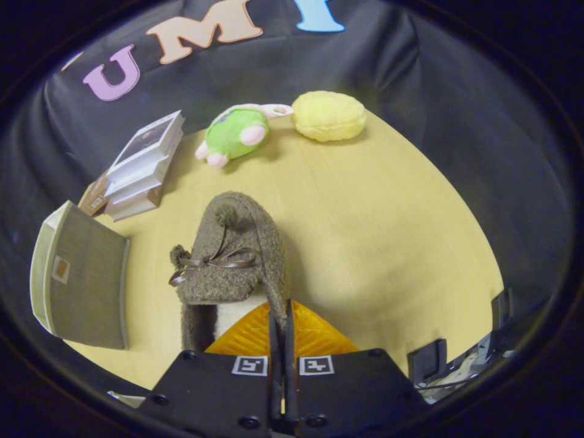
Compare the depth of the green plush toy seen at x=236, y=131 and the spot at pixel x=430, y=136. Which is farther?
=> spot at pixel x=430, y=136
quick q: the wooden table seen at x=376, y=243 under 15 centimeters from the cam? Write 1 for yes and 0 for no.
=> 0
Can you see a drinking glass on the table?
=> No, there is no drinking glass on the table.
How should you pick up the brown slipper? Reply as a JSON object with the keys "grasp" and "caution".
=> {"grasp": "pinch the fabric edge at the opening between your fingers", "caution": "avoid pulling on the bow or the pom-poms"}
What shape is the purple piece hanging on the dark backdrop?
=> It is shaped like the letter U.
